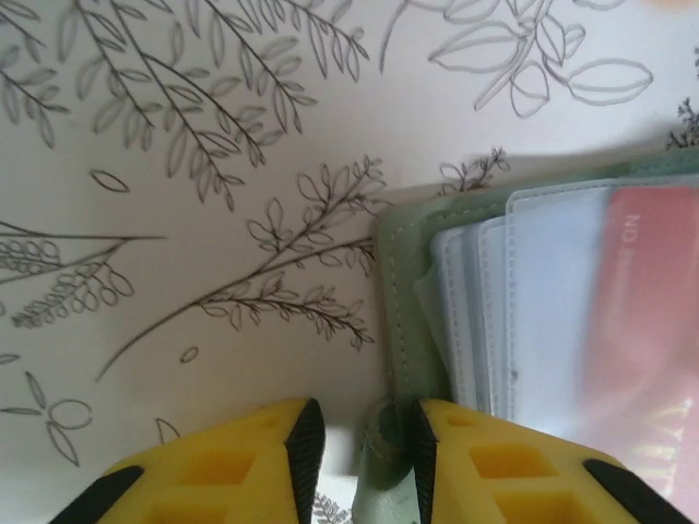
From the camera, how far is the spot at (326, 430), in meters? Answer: 0.094
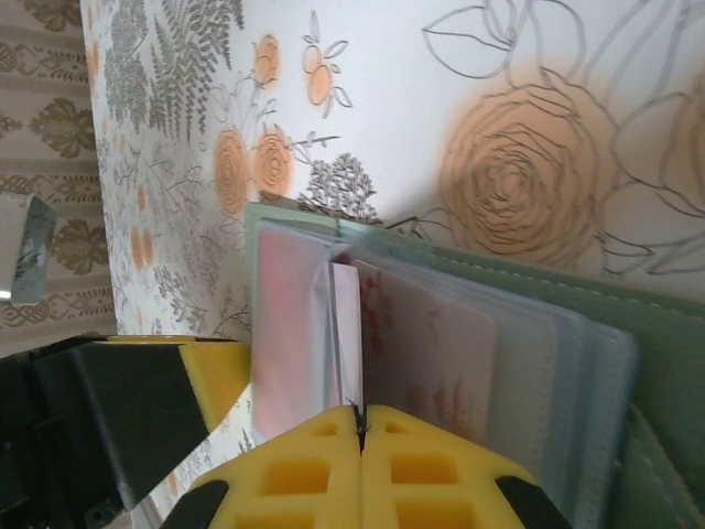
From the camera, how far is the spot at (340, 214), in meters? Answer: 0.139
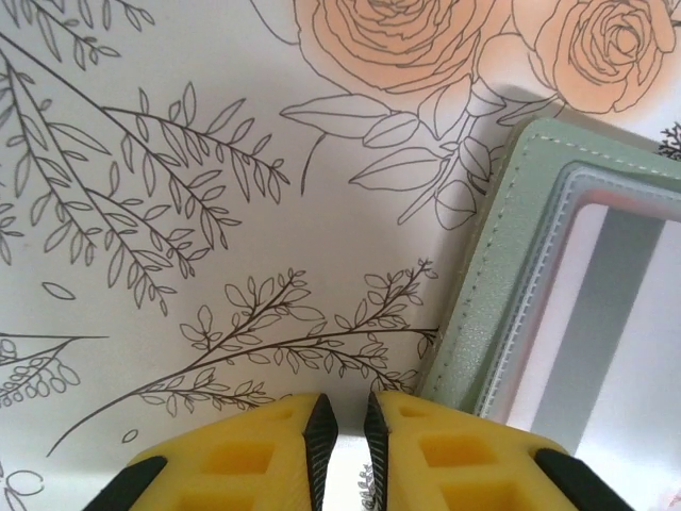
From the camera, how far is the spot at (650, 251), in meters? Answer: 0.085
